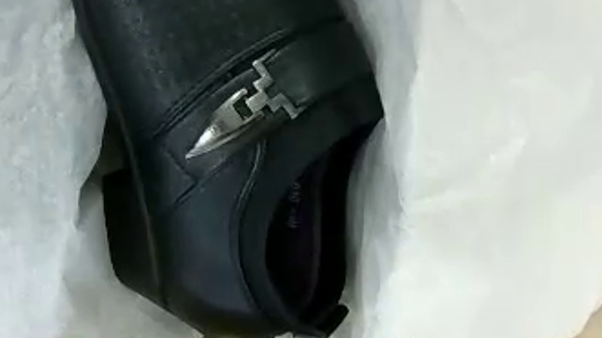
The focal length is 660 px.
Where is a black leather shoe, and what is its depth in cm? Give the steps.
Location: (208, 59)
Edge pixels: (89, 47), (342, 10)
Span in the image = √((342 − 89)² + (47 − 10)²) = 256 px
Physical span ≈ 9.4 cm
Distance = focal length × physical span / span in the image = 660 × 9.4 / 256 = 24.2 cm
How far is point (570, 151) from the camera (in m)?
0.269
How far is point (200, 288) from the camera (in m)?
0.274
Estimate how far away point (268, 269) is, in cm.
26.5
